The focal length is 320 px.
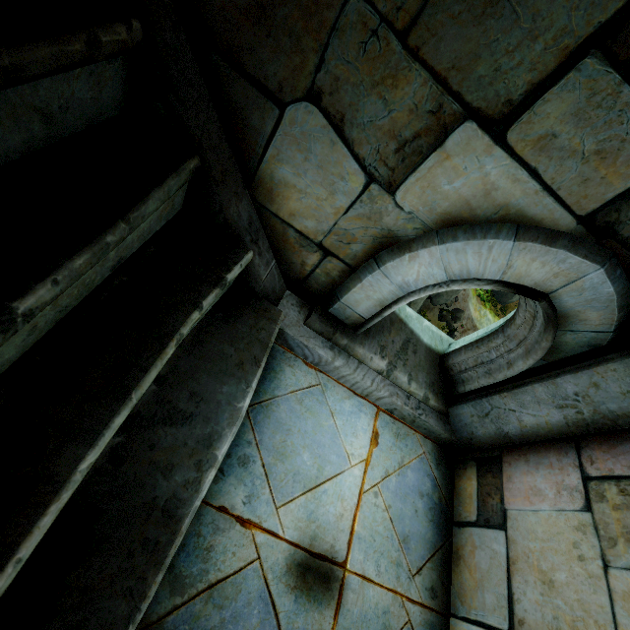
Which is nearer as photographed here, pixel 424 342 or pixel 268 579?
pixel 268 579

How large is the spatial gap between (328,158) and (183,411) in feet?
4.00

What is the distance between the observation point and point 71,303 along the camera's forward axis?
0.98m

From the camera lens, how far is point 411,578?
1692 mm

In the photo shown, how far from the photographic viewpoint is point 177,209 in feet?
4.44

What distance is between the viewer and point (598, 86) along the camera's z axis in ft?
3.13

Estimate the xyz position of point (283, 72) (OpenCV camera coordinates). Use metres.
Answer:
(-0.12, -0.91, 1.19)

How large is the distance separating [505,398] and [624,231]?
3.39 feet

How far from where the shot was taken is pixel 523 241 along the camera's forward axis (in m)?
1.31

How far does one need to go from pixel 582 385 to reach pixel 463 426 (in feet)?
2.43

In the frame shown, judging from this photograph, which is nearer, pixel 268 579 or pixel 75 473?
pixel 75 473

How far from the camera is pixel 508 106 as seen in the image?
1.05 meters

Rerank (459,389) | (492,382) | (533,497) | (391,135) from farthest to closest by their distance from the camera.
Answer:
(459,389) > (492,382) > (533,497) > (391,135)

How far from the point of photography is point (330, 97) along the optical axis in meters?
1.20

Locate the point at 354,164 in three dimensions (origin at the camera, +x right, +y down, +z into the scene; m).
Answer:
(0.17, -0.64, 1.35)

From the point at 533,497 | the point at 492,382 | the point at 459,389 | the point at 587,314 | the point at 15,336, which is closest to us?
the point at 15,336

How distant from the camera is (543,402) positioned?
169 cm

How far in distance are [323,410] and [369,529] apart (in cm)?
66

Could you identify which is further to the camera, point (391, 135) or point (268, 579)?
point (268, 579)

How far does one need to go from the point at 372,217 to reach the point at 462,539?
6.38 ft

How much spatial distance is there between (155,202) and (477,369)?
6.68ft

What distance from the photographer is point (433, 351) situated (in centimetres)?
237

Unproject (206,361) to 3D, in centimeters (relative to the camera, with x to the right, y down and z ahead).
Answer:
(-48, 21, 140)
